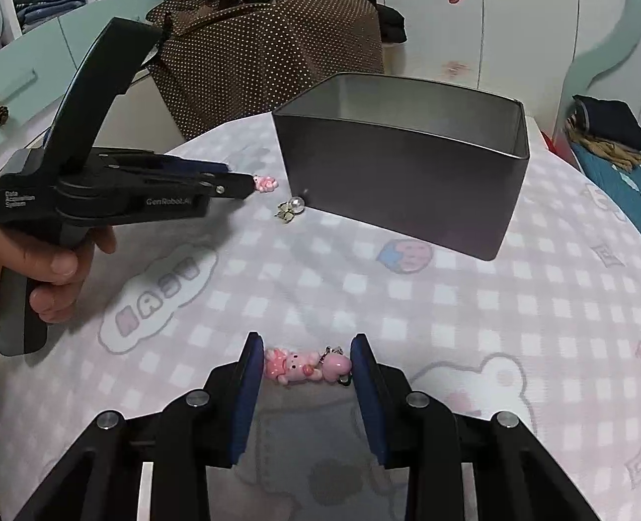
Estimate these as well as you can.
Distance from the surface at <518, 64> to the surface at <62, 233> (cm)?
139.4 cm.
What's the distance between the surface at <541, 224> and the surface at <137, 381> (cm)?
27.0 cm.
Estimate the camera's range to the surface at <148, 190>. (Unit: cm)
12.5 cm.
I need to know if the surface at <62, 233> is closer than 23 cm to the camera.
Yes.
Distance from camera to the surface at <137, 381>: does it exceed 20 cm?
No.
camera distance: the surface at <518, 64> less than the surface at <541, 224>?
No.
